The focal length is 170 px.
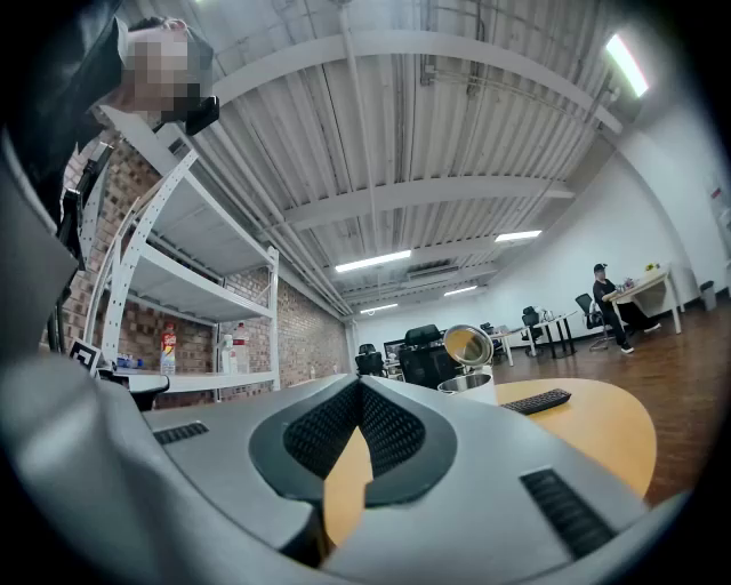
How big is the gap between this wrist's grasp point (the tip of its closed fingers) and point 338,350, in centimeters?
484.7

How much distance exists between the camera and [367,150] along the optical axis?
119.2 centimetres

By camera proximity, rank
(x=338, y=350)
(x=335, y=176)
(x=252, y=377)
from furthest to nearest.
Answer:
1. (x=338, y=350)
2. (x=335, y=176)
3. (x=252, y=377)

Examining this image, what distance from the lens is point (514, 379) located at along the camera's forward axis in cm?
205.0

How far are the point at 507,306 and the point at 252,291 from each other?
18.772 feet

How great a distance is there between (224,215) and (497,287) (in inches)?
234.23

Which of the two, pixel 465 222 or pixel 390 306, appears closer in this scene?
pixel 465 222

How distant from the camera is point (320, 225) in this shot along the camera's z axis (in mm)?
2416

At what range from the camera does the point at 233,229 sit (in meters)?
0.812

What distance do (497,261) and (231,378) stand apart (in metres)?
5.859

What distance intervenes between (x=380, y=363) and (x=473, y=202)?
10.634 ft

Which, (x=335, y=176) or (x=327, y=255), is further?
(x=327, y=255)

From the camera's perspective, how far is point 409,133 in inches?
53.01

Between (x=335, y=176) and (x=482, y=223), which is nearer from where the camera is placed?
(x=335, y=176)

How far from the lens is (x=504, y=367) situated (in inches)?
114.58

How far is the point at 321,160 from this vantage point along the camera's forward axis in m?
1.504

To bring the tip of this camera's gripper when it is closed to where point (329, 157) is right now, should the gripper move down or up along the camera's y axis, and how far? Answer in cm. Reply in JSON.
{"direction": "up", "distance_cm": 143.7}

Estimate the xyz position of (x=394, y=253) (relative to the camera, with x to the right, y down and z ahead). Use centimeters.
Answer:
(43.6, -54.5, 241.1)

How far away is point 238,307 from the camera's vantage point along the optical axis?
33.26 inches

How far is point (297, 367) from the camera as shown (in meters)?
2.414

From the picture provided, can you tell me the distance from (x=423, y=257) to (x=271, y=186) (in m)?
2.850

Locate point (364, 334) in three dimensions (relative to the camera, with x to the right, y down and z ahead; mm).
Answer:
(28, 1233, 4896)

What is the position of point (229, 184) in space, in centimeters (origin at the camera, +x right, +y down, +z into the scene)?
(-137.8, -109.3, 134.0)

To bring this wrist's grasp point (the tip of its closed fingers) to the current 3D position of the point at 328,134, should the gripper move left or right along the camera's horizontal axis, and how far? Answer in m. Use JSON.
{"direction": "left", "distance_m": 0.327}

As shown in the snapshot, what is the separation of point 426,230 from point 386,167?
1.475m

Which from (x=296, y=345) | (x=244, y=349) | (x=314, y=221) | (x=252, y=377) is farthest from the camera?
(x=296, y=345)

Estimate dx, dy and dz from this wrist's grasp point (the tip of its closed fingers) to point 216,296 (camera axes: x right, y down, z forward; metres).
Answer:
(-0.684, -0.029, 0.563)
